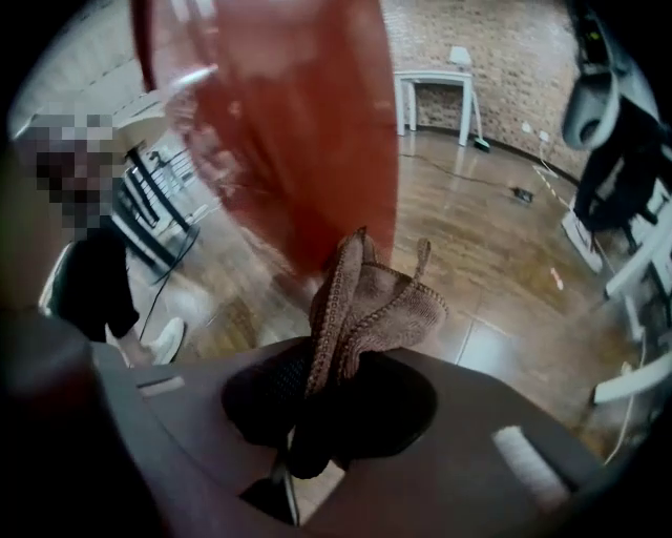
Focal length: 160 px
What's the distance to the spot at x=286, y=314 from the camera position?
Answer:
38.1cm
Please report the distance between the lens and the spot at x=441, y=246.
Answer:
43.0cm
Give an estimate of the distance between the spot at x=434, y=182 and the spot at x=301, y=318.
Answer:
84.1cm
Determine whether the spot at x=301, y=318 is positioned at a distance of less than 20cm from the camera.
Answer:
No
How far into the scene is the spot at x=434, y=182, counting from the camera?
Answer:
66.1cm
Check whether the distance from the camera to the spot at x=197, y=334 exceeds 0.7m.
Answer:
No
